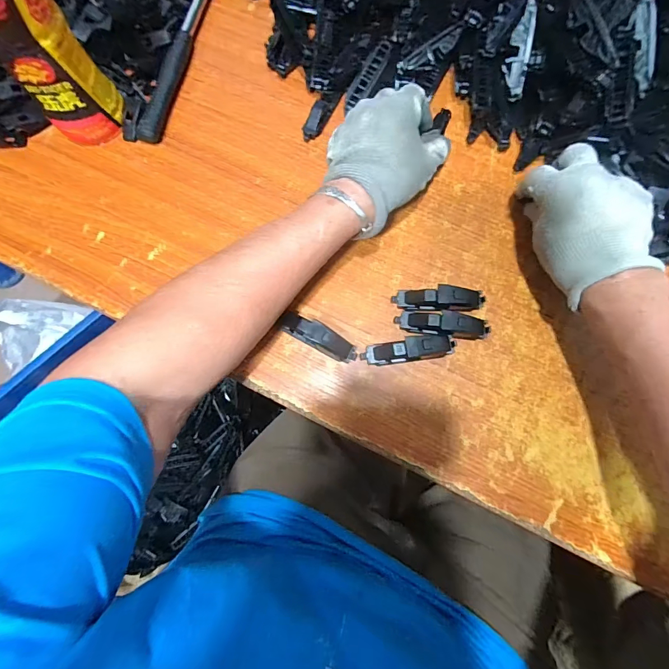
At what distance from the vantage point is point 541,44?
330 mm

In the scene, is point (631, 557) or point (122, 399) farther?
point (631, 557)

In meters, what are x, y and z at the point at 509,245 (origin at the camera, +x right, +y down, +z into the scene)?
(0.169, -0.087, 0.355)

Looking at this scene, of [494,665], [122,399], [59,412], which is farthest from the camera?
[494,665]

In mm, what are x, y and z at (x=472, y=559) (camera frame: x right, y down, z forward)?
(154, 248, 427)

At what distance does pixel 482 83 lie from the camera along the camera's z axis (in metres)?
0.353

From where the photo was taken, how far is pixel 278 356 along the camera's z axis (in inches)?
13.36

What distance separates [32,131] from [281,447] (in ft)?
1.406

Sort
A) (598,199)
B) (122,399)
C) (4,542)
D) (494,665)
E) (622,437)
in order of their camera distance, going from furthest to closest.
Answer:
(494,665) → (622,437) → (598,199) → (122,399) → (4,542)

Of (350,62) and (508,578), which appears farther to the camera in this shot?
(508,578)

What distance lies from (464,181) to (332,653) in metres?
0.402

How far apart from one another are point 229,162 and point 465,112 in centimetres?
25.4

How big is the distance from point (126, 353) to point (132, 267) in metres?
0.171

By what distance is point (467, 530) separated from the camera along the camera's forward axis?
0.449 metres

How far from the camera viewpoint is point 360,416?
0.326m

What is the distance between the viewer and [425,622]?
13.50 inches

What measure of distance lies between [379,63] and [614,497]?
45.8cm

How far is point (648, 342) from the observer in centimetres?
24.3

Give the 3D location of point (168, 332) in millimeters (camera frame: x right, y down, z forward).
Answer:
(-104, -2, 239)

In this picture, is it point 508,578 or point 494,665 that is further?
point 508,578

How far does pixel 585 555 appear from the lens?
0.981ft

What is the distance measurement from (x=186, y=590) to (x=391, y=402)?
19.0cm

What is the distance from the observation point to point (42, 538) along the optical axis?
153 mm
